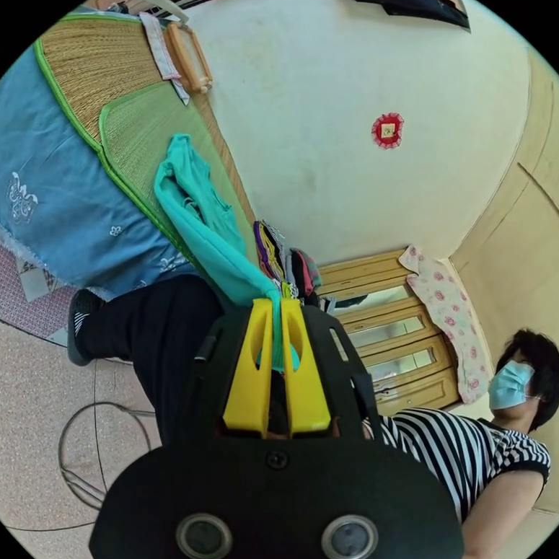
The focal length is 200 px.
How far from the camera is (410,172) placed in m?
1.843

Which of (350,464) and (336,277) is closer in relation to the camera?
(350,464)

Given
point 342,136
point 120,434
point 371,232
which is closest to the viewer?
point 120,434

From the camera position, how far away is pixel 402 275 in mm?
2806

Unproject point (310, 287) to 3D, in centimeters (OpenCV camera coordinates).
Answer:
(39.4, 9.5, 256.0)

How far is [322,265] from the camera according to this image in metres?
3.216

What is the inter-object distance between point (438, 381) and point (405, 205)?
2.383 meters

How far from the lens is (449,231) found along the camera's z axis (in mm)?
2748

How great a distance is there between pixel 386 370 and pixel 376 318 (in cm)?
73.6

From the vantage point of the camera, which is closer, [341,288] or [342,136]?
[342,136]

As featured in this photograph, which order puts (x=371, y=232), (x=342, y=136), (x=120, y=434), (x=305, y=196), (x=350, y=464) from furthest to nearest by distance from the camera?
(x=371, y=232) > (x=305, y=196) > (x=342, y=136) > (x=120, y=434) > (x=350, y=464)

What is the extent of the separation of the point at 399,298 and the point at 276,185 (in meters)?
2.304

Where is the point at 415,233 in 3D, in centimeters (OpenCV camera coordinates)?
(211.0, -78.1, 275.9)

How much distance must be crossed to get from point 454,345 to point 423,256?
4.965 feet

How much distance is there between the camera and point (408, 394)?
6.674 feet

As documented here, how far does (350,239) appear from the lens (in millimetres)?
2779

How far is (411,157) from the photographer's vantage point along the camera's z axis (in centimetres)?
167.4

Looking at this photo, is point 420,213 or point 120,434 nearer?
point 120,434

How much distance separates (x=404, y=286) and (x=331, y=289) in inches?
45.05

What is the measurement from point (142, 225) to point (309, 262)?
7.693 ft

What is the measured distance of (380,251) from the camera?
3.097 metres

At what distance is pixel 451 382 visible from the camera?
1.945 meters

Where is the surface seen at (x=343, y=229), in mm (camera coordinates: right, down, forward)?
(841, -680, 2590)
